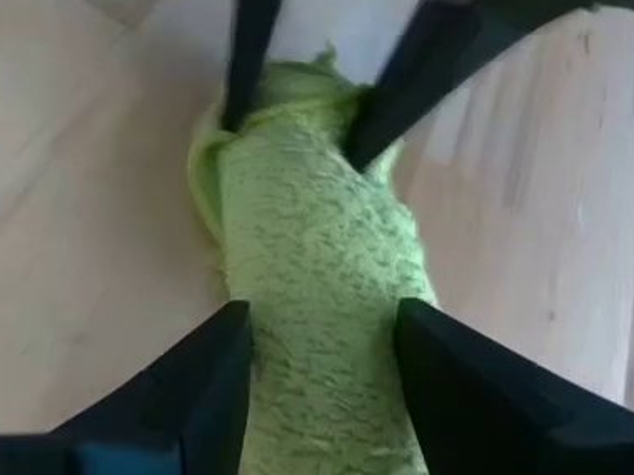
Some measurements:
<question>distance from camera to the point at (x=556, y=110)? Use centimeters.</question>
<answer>21.5 centimeters or so.</answer>
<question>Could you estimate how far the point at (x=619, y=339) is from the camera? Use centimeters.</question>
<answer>Approximately 18.3 centimeters.</answer>
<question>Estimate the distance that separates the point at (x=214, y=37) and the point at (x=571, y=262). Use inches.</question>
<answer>That's roughly 5.4 inches.</answer>
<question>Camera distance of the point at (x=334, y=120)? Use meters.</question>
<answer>Roughly 0.137 meters.</answer>
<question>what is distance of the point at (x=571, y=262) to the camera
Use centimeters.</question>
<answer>Roughly 18.7 centimeters.</answer>
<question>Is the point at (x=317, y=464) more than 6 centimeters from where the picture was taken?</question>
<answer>yep</answer>
